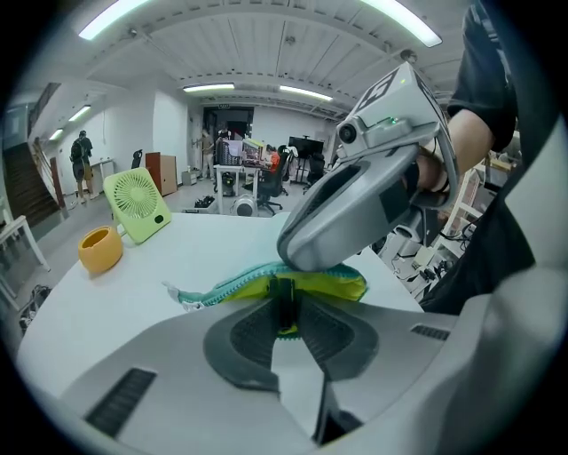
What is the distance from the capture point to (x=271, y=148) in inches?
114.15

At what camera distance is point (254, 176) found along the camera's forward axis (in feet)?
5.228

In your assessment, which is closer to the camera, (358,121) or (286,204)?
(358,121)

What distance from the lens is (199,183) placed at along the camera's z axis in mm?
3510

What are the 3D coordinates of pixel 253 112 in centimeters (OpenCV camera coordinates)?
(-106.5, -390.1, 368.2)

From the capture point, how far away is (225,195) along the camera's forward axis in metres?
2.701

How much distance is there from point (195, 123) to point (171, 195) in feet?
8.909

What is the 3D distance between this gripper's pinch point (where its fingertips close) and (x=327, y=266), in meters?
0.040

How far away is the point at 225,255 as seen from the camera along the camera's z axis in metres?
0.239

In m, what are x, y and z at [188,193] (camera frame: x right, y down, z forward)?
(-2.252, -0.786, 2.701)

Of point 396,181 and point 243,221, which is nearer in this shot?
point 396,181

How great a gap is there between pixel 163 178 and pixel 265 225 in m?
3.293

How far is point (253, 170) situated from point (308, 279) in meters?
1.669

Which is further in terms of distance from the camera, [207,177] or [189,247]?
[207,177]

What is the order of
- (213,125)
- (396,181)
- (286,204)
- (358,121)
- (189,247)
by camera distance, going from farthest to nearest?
1. (213,125)
2. (286,204)
3. (189,247)
4. (358,121)
5. (396,181)

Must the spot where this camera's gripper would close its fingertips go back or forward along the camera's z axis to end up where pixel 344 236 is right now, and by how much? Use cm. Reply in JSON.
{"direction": "back", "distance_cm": 3.0}

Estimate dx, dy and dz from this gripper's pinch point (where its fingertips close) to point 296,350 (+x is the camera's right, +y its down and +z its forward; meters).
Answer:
(0.006, 0.084, 0.007)

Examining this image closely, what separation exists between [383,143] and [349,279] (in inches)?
5.01

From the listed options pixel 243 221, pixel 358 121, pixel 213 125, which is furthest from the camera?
pixel 213 125

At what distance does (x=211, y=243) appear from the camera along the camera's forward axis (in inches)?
10.20

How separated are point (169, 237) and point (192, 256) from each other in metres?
0.097

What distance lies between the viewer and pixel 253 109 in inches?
143.08

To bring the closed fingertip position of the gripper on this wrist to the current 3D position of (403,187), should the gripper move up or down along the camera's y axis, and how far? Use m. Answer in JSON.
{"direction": "up", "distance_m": 0.080}

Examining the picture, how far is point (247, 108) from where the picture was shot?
141.39 inches

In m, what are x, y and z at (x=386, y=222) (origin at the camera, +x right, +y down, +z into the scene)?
(0.067, -0.003, 0.076)

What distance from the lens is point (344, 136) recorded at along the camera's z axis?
118mm

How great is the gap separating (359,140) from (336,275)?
130 mm
